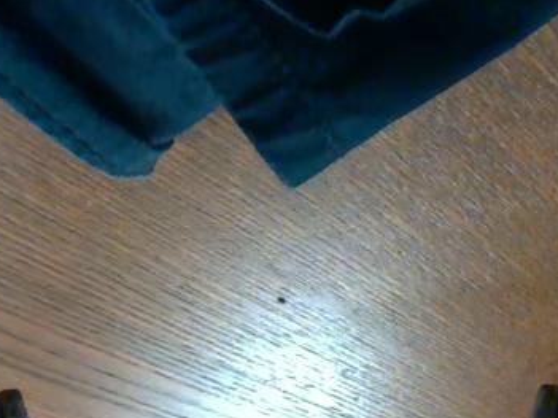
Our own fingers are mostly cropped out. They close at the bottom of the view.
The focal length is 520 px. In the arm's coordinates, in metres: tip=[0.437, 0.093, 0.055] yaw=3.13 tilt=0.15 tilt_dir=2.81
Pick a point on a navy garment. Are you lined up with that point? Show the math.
Navy garment: pixel (121, 38)
Going straight down, the gripper lands at: (250, 243)
Offset right in the picture ~ -0.024 m
Offset up in the picture ~ 0.062 m
Picture right, in the arm's axes = (cos(yaw), sin(yaw)) = (cos(3.13), sin(3.13)) = (-1.000, 0.012)
Picture up, in the arm's axes = (-sin(yaw), cos(yaw)) = (-0.012, -1.000)
Move = offset right * picture right + offset up * picture up = -0.024 * (-1.000, 0.012) + 0.062 * (-0.012, -1.000) = (0.023, -0.062) m
Target = tip + move = (0.437, 0.093) + (0.023, -0.062) = (0.460, 0.031) m
Distance to move = sqrt(0.023**2 + (-0.062)**2) = 0.066 m
Lined up (within 0.02 m)? 0.066 >= 0.02, so no
